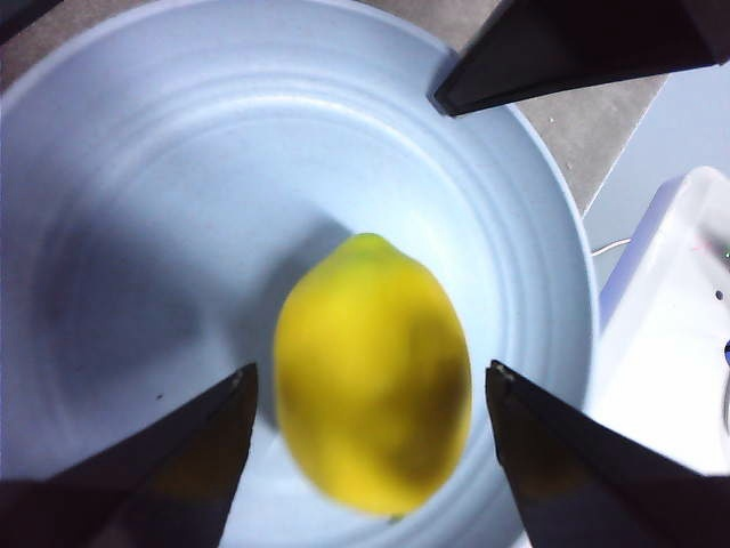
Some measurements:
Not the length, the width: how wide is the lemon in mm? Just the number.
57
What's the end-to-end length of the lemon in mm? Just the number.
83
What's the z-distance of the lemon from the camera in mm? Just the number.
134
